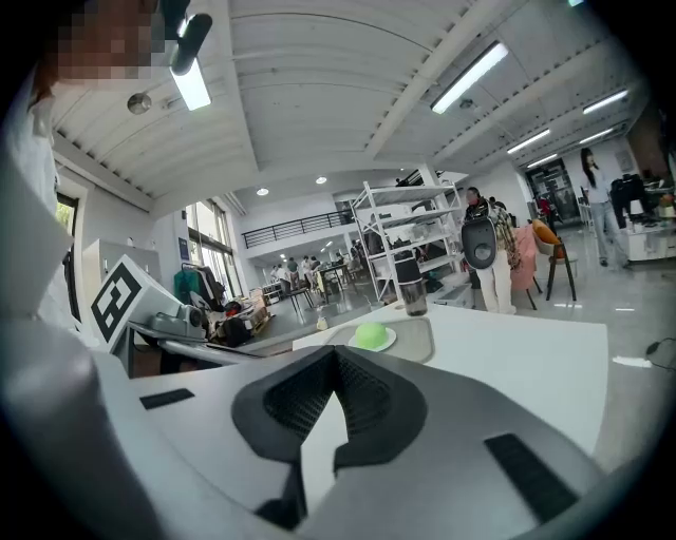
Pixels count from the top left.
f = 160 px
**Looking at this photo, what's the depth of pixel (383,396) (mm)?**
64 millimeters

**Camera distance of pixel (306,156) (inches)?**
89.9 inches

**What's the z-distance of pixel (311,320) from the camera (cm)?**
259.5 centimeters

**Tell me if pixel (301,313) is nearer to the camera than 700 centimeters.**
yes

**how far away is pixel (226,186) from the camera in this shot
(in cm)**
195.4 centimeters

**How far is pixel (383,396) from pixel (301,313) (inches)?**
128.7 inches

